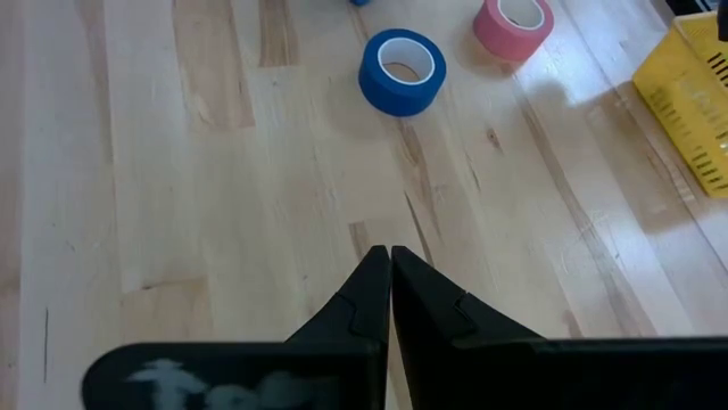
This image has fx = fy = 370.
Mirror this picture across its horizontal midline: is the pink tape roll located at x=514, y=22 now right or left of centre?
Right.
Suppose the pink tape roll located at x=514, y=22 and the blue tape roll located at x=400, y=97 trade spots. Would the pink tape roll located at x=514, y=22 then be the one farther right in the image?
No.
